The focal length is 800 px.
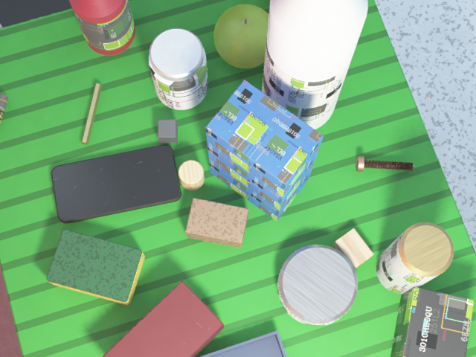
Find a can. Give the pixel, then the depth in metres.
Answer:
[317, 285], 0.849 metres

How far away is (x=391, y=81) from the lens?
0.949 meters

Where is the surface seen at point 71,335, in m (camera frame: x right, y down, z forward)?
(-0.181, 0.171, 0.868)

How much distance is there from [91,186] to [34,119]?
0.110 meters

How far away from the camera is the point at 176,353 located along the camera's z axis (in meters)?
0.810

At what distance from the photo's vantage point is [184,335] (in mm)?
814

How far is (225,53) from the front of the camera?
0.908 m

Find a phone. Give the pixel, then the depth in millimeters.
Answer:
(115,184), 905 millimeters

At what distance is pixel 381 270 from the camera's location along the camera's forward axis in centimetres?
85.7

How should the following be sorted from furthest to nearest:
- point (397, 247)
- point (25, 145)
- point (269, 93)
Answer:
point (25, 145) → point (269, 93) → point (397, 247)

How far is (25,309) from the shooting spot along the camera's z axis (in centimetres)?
87.5

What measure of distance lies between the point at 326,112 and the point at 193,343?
29.2 cm

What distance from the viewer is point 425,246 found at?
29.92 inches

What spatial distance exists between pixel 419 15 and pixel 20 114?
1171 mm

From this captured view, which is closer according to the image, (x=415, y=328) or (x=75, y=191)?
(x=415, y=328)

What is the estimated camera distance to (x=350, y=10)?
27.17 inches

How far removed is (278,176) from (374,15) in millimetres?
324

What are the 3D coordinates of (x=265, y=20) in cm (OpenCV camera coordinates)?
(3.1, -17.9, 90.2)

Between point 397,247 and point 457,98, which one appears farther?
point 457,98
